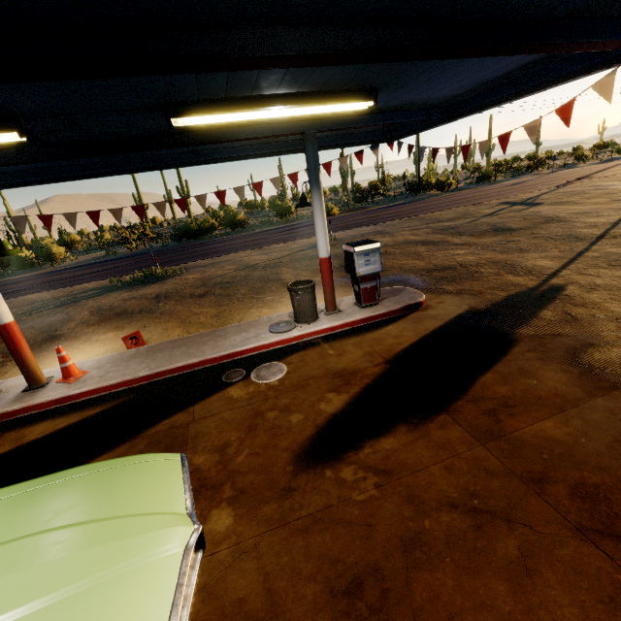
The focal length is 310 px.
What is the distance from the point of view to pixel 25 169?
6711 millimetres

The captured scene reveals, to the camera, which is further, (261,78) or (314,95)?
(314,95)

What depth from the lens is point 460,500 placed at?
308cm

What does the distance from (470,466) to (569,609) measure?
4.36 ft

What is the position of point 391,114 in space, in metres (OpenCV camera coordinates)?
(1.69, -4.08, 6.48)

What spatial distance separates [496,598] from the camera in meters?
2.39

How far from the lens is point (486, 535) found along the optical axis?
2762 millimetres

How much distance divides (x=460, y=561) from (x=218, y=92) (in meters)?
5.48

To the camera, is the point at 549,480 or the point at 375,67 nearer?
the point at 549,480

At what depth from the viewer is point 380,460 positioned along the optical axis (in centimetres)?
365

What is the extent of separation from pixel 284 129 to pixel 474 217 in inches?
541

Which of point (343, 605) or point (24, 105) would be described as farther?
point (24, 105)

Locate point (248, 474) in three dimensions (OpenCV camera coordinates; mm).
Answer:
(-738, 1971, 3721)

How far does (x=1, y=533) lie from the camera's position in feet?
7.67

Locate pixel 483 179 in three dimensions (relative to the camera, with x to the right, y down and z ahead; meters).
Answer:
(19.52, -14.71, 35.00)

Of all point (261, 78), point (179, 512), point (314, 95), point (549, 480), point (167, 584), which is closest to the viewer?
point (167, 584)

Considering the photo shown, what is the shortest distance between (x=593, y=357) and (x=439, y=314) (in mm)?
2733

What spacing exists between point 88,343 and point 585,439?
33.7 feet

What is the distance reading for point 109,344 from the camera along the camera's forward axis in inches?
318

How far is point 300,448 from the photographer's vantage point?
3.99 m

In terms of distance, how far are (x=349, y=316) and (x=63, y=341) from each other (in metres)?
7.94

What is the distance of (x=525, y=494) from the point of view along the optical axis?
3109mm

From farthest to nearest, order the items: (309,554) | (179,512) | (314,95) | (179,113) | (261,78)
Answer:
(314,95)
(179,113)
(261,78)
(309,554)
(179,512)
